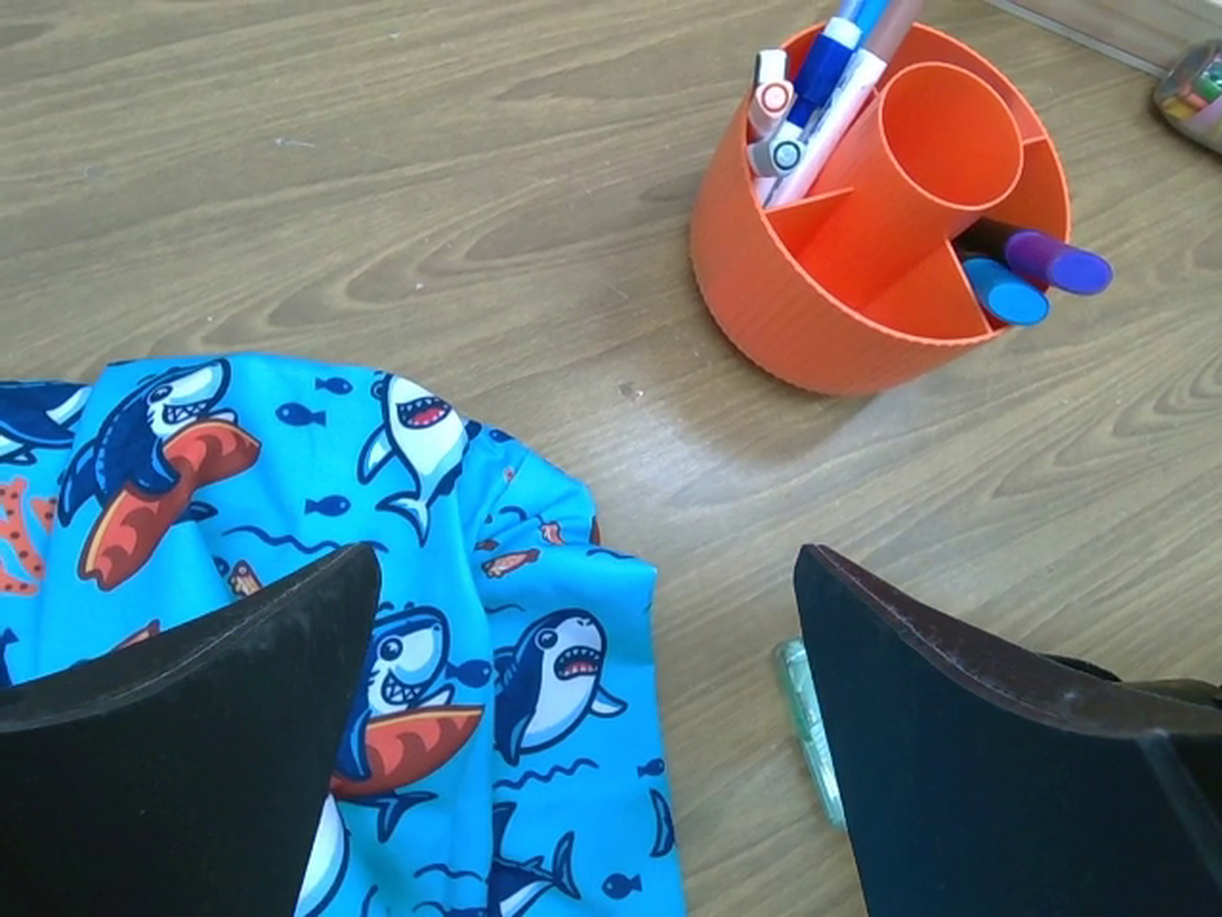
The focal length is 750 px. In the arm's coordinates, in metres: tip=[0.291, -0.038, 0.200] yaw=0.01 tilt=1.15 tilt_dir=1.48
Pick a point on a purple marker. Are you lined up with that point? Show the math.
Purple marker: at (1037, 256)
Going straight down, the gripper lands at: (516, 616)
Error right in the image ≈ 0.185 m
Error up in the image ≈ 0.129 m
Image right, in the arm's axes = (cos(yaw), sin(yaw)) = (cos(0.01), sin(0.01)) = (1.000, 0.010)
Image up, in the arm's axes = (-sin(yaw), cos(yaw)) = (-0.010, 1.000)
Move = error right * image right + error up * image up = 0.185 * (1.000, 0.010) + 0.129 * (-0.010, 1.000) = (0.184, 0.131) m
Target = tip + move = (0.291, -0.038) + (0.184, 0.131) = (0.475, 0.093) m
Distance to move = sqrt(0.184^2 + 0.131^2) = 0.226 m
Lined up (within 0.02 m)? 0.226 >= 0.02, so no
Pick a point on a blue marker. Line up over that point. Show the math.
Blue marker: at (1007, 297)
Going straight down, the gripper lands at: (516, 616)
Error right in the image ≈ 0.176 m
Error up in the image ≈ 0.115 m
Image right, in the arm's axes = (cos(yaw), sin(yaw)) = (cos(0.01), sin(0.01)) = (1.000, 0.010)
Image up, in the arm's axes = (-sin(yaw), cos(yaw)) = (-0.010, 1.000)
Move = error right * image right + error up * image up = 0.176 * (1.000, 0.010) + 0.115 * (-0.010, 1.000) = (0.175, 0.117) m
Target = tip + move = (0.291, -0.038) + (0.175, 0.117) = (0.466, 0.079) m
Distance to move = sqrt(0.175^2 + 0.117^2) = 0.211 m
Lined up before the move (within 0.02 m)? 0.211 >= 0.02, so no
